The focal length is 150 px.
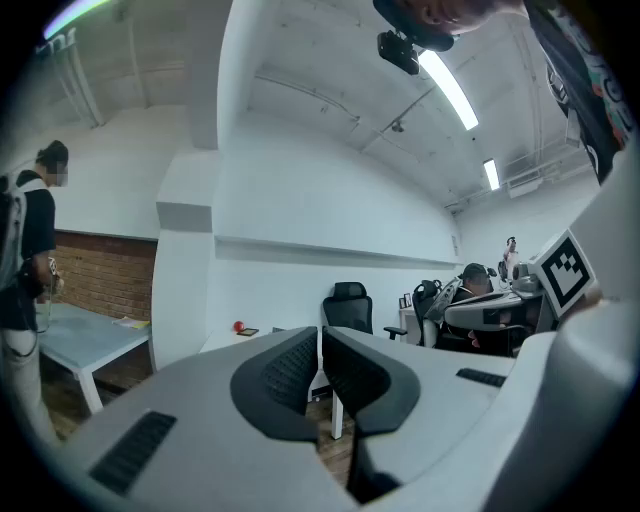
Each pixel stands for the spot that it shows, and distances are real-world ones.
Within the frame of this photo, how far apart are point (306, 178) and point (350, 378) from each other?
1.77 meters

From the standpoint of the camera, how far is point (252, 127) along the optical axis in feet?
4.51

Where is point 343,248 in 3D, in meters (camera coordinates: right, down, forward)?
(0.246, -0.067, 1.587)

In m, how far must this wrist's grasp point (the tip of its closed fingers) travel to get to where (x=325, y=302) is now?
1.44

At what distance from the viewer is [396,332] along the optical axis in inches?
45.34

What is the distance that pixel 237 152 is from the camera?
1.24m

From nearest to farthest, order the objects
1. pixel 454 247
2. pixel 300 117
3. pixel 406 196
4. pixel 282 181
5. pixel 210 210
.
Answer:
pixel 210 210 < pixel 282 181 < pixel 300 117 < pixel 406 196 < pixel 454 247

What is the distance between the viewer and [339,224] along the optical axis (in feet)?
5.37

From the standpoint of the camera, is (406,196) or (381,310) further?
(406,196)

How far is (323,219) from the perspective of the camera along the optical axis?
154.9 cm

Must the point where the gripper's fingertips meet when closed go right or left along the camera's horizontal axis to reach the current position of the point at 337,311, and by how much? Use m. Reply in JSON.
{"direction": "right", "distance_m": 0.166}

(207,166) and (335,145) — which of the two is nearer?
(207,166)

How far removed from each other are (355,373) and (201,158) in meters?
1.52

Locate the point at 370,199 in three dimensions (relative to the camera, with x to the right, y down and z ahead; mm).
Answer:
(711, -785, 2012)

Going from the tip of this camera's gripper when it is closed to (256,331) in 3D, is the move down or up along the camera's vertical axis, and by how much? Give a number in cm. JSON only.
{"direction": "down", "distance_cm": 57.0}

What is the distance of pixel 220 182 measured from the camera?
103.7 centimetres

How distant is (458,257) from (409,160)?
3.24m

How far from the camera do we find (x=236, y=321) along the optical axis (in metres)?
1.12

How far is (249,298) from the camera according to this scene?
1.21 meters

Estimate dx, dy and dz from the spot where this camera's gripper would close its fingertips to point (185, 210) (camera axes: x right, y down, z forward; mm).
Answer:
(-954, -365, 722)

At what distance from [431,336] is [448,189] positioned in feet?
13.12

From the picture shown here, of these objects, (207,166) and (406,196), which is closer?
(207,166)

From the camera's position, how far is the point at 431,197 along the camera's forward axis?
11.129 feet

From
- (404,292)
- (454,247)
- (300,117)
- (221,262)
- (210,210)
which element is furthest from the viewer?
(454,247)

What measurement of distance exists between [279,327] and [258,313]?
230 millimetres

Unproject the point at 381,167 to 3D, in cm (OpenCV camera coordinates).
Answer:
(111.2, -159.0, 241.5)

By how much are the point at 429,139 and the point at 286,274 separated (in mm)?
3231
